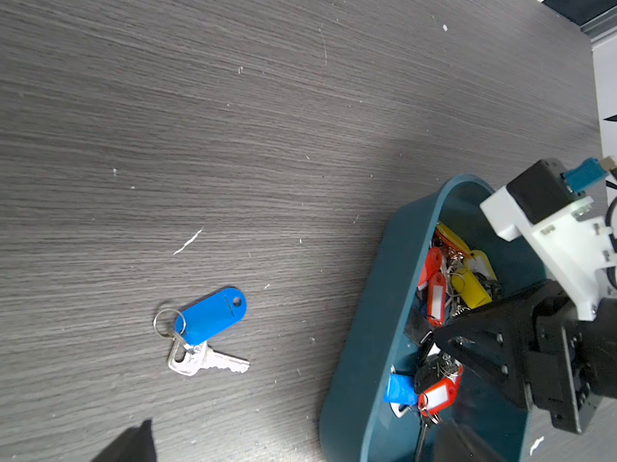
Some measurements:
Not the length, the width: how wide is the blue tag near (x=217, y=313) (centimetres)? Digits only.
2.2
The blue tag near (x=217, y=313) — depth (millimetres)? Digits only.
214
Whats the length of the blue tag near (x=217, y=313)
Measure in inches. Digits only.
1.8
